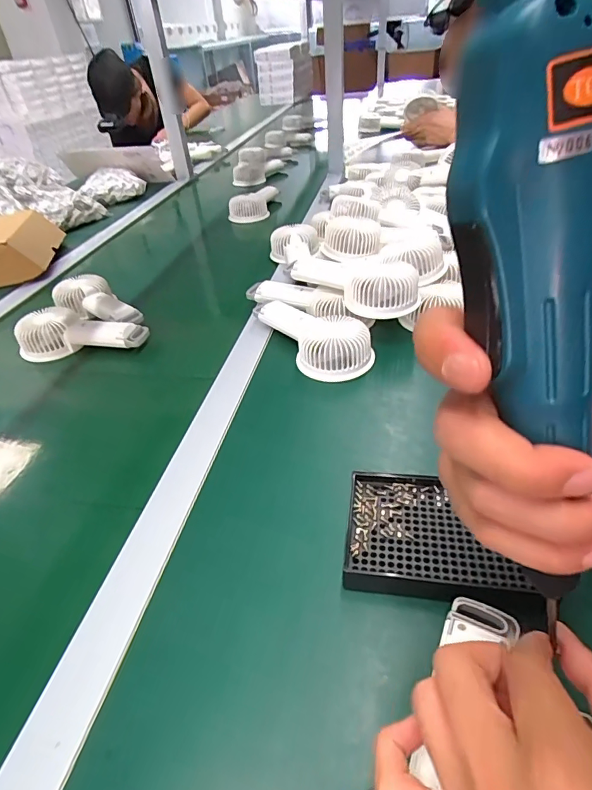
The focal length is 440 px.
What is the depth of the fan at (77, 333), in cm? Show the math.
Edges: (18, 347), (146, 327)
Real span ≈ 17.6 cm
Span in pixels = √((146 − 18)² + (347 − 327)²) = 130 px
Depth = focal length × real span / span in pixels = 440 × 17.6 / 130 = 59.6 cm
